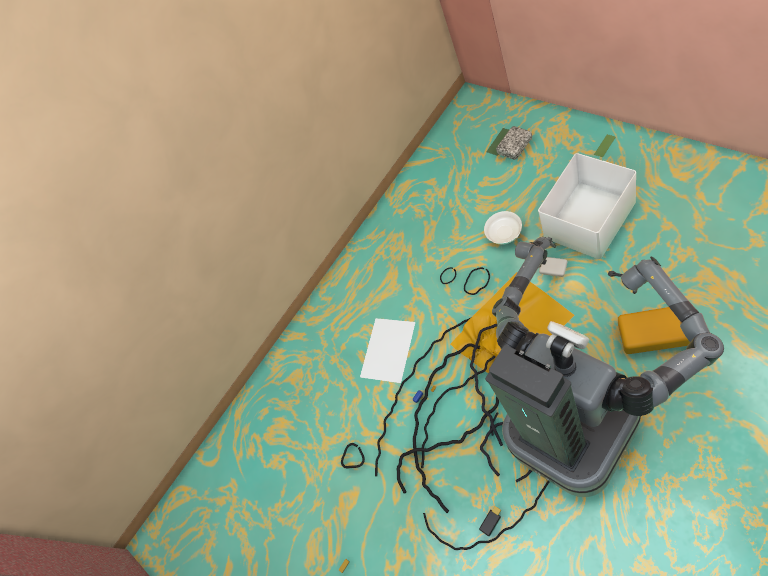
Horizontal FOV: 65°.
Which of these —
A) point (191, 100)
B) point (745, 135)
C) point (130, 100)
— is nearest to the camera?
point (130, 100)

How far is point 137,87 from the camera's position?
2089 millimetres

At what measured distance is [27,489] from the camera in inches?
94.58

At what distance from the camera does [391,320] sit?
119.57 inches

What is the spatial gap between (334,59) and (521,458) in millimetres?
1918

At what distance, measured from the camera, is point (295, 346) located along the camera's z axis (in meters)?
3.168

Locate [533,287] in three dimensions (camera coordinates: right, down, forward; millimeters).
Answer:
(713, -2, 2850)

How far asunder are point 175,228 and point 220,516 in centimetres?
140.8

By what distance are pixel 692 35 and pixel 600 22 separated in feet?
1.301

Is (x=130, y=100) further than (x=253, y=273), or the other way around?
(x=253, y=273)

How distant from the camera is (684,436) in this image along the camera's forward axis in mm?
2341

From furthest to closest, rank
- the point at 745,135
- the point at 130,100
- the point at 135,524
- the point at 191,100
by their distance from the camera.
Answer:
1. the point at 135,524
2. the point at 745,135
3. the point at 191,100
4. the point at 130,100

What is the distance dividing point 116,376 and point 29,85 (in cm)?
120.8

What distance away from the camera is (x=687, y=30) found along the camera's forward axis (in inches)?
95.32

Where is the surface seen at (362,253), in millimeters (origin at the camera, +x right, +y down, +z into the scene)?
(-119, -190, 3295)

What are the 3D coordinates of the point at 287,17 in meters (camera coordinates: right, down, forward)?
(-0.396, -1.110, 2.452)

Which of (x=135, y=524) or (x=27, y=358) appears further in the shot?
(x=135, y=524)

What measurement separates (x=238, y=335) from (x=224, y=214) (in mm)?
674

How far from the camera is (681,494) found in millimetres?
2256

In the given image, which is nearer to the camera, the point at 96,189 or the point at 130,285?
the point at 96,189

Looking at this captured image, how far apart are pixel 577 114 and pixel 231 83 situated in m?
1.859

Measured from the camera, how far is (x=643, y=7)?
2.452m

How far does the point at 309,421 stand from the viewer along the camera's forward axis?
9.635 feet
